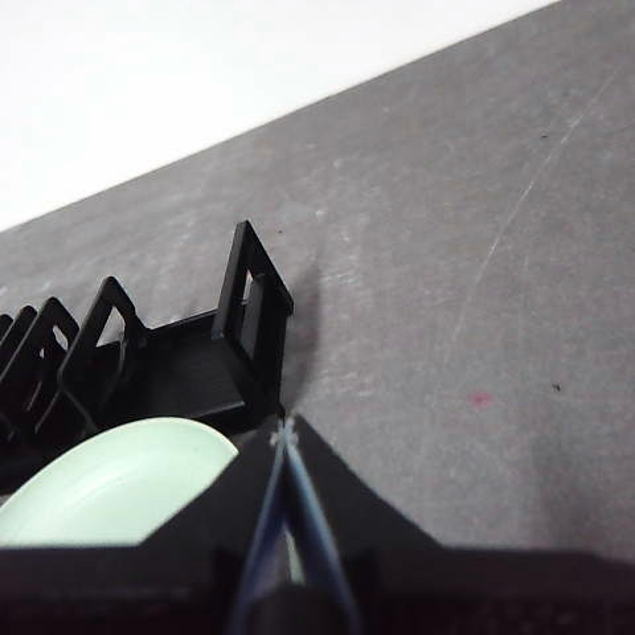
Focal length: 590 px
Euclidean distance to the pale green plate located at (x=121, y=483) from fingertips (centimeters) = 27.3
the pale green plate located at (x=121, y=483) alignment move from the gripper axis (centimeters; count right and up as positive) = [-10.2, -16.1]
